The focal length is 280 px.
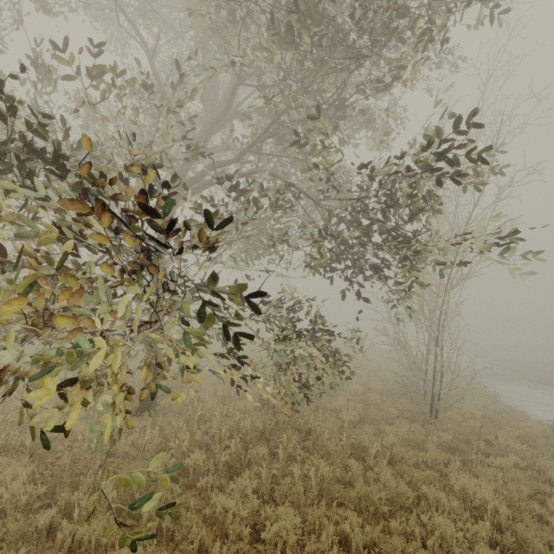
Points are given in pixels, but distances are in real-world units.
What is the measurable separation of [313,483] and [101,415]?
5.57m

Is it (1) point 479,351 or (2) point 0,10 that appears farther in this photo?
(1) point 479,351

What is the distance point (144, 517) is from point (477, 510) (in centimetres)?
624

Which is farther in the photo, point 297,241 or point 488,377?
point 488,377

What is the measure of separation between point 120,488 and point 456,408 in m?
13.1

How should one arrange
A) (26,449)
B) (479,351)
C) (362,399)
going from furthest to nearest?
(479,351), (362,399), (26,449)

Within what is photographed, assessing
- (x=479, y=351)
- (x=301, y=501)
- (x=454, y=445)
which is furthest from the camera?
(x=479, y=351)

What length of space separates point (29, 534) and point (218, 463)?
2.72 metres

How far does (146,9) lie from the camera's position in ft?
26.7

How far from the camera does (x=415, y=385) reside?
32.9ft

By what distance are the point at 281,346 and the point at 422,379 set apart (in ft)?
27.4

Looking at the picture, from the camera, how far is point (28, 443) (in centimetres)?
526

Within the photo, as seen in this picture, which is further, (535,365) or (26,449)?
(535,365)

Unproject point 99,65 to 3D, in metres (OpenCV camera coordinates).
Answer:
(-2.45, -2.92, 3.82)

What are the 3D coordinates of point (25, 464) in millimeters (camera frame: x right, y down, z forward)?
(-4387, 3269, 4832)

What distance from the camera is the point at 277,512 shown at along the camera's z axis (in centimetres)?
434

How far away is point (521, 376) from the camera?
27.4 metres

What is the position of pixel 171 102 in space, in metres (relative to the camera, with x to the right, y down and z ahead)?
(-3.04, -5.04, 8.00)

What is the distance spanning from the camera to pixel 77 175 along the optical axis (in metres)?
3.35

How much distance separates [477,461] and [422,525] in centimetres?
446

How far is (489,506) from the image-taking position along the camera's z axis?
209 inches

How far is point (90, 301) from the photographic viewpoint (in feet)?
6.16
